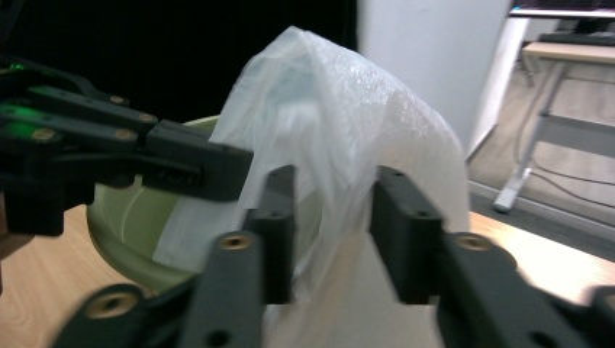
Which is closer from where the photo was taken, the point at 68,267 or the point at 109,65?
the point at 68,267

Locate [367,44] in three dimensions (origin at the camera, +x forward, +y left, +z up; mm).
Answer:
(1786, -346, 735)

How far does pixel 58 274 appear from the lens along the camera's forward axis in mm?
388

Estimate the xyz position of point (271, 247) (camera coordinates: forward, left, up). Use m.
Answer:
(0.076, 0.008, -0.018)

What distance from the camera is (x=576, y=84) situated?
3309 mm

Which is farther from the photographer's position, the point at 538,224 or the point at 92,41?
the point at 538,224

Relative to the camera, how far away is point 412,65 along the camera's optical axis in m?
1.693

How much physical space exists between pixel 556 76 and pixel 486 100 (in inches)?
12.49

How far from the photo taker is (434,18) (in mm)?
1536

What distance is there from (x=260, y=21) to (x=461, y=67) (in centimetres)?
100.2

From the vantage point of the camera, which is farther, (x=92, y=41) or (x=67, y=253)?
(x=92, y=41)

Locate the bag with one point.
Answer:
[341,109]

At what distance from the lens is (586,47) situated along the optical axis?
118.8 cm

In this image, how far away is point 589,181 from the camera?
171.0cm

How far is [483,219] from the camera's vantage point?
480 mm

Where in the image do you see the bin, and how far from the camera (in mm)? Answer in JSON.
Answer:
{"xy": [131, 218], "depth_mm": 217}

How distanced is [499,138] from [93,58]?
2328mm

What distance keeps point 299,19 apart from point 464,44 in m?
0.801

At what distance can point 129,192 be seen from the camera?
22.3cm
